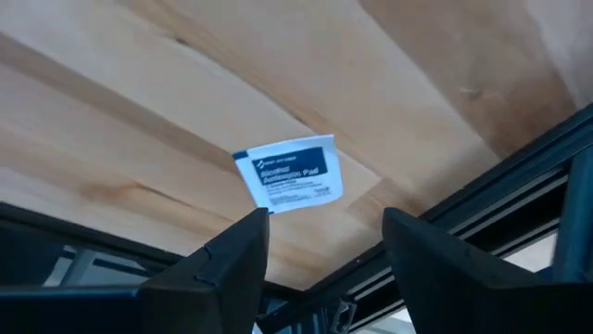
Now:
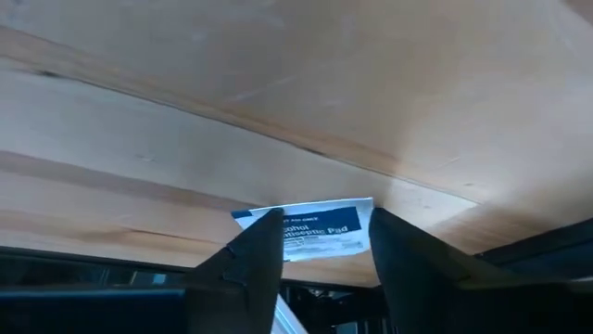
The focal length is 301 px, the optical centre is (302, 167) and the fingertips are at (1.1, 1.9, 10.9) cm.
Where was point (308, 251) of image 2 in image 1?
[288, 200]
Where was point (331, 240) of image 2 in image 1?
[306, 185]
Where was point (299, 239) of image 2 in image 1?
[282, 185]
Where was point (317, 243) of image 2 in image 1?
[295, 189]
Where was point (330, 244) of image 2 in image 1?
[305, 190]
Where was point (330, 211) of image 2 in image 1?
[304, 151]
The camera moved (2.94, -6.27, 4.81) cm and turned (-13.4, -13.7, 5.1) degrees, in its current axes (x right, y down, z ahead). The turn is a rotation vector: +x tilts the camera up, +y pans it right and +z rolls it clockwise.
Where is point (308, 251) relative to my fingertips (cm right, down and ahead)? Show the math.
In image 1: (288, 200)
Lens distortion: small
With the camera's turn undone = (288, 200) rotated by (13.4, 13.7, -5.1) degrees = (361, 127)
Disparity in y = 127 − 251 = -124 px
Pixels from centre = 127 − 167 = -40 px
Depth = (focal length × move down − pixels from centre × move ahead) / disparity = (301 × (-6.27) − (-40) × 4.81) / (-124) = (-1887.27 − (-192.4)) / (-124) = -1694.87 / (-124) = 13.7 cm
Right of the camera = (x − centre x) × depth / focal length = (308 − 302) × 13.7 / 301 = 0.3 cm
Down from the camera = (y − centre y) × depth / focal length = (251 − 167) × 13.7 / 301 = 3.8 cm
From the fingertips = (right, down, depth) − fingertips = (0.3, 3.8, 13.7) − (1.1, 1.9, 10.9) = (-0.8, 1.9, 2.8) cm
Would closing now pinch that exact spot? no
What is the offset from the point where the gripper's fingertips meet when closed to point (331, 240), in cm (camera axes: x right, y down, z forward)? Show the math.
In image 1: (306, 185)
Lens distortion: small
With the camera's turn undone = (306, 185) rotated by (13.4, 13.7, -5.1) degrees = (379, 109)
Disparity in y = 109 − 240 = -131 px
Pixels from centre = 109 − 167 = -58 px
Depth = (focal length × move down − pixels from centre × move ahead) / disparity = (301 × (-6.27) − (-58) × 4.81) / (-131) = (-1887.27 − (-278.98)) / (-131) = -1608.29 / (-131) = 12.3 cm
Right of the camera = (x − centre x) × depth / focal length = (331 − 302) × 12.3 / 301 = 1.2 cm
Down from the camera = (y − centre y) × depth / focal length = (240 − 167) × 12.3 / 301 = 3.0 cm
From the fingertips = (right, down, depth) − fingertips = (1.2, 3.0, 12.3) − (1.1, 1.9, 10.9) = (0.1, 1.1, 1.4) cm
Would closing now pinch that exact spot? maybe
